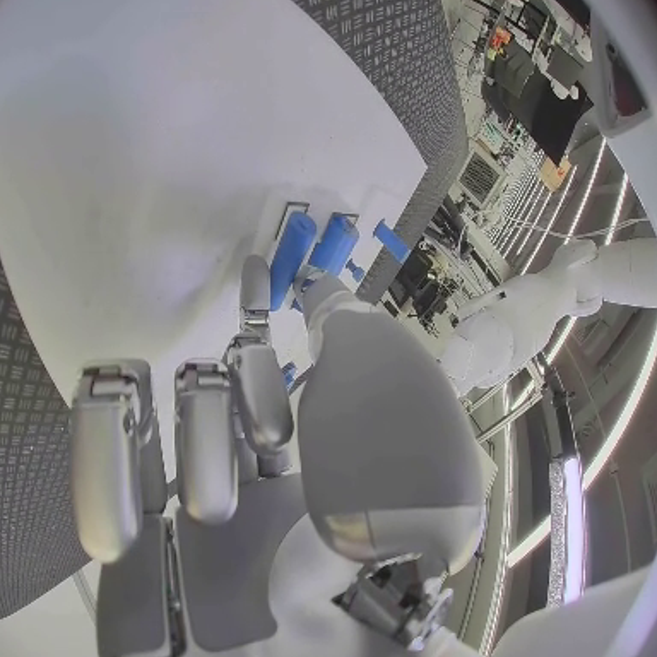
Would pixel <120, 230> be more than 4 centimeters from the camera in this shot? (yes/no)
yes
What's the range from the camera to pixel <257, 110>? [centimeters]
Somewhere near 7.1 centimeters.
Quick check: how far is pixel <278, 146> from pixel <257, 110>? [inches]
roughly 0.8 inches
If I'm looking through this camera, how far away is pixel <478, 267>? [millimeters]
716 millimeters from the camera.
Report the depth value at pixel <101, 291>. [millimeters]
Pixel <101, 291> sits about 60 millimeters away.
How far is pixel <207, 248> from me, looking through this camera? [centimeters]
About 9.5 centimeters.
